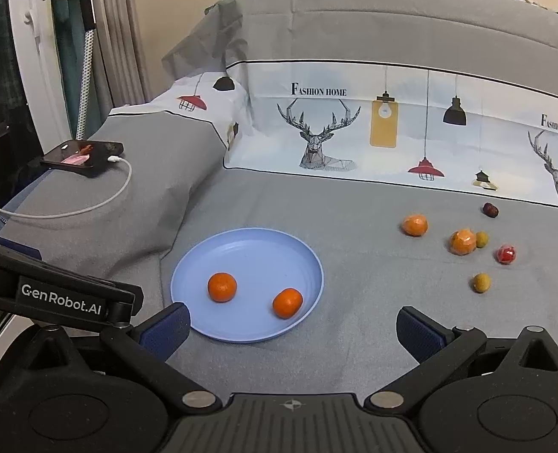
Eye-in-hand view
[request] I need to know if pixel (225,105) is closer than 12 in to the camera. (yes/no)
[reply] No
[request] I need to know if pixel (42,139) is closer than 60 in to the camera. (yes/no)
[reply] Yes
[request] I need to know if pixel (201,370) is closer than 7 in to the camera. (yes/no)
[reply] No
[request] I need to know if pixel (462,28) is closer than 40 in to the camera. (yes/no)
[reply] Yes
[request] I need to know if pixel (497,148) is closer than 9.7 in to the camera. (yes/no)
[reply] No
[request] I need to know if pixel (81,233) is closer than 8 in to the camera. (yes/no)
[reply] No
